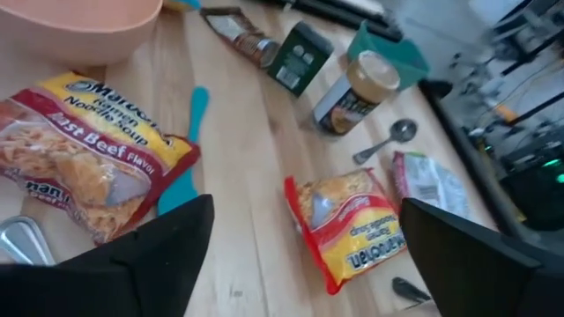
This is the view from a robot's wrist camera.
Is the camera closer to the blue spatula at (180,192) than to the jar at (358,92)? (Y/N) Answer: Y.
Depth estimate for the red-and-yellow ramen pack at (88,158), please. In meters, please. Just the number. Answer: 0.190
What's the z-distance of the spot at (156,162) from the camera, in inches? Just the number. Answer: 8.9
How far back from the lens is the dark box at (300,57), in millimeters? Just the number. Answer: 369
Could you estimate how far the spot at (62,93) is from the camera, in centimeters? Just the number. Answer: 21.7
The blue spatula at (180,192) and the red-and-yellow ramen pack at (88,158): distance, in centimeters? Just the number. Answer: 8.1
